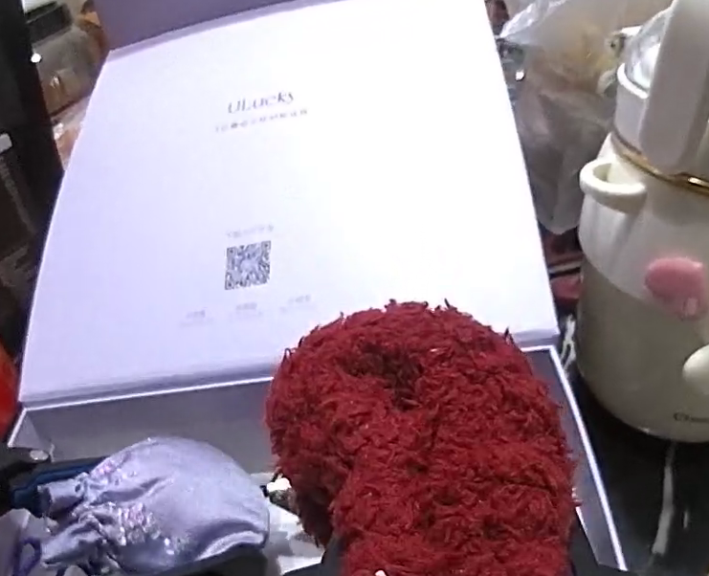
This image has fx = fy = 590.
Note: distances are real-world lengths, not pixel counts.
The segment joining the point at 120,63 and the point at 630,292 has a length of 30.1 cm.
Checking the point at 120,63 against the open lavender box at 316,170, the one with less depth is the open lavender box at 316,170.
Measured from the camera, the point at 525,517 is 8.7 cm away.
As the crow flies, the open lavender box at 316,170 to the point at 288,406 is 14.5 cm.
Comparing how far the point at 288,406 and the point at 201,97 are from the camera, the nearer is the point at 288,406.
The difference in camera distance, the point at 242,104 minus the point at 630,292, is 9.7 cm.
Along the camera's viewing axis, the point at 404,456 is 9.7 cm out.
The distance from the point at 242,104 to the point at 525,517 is 23.9 cm.
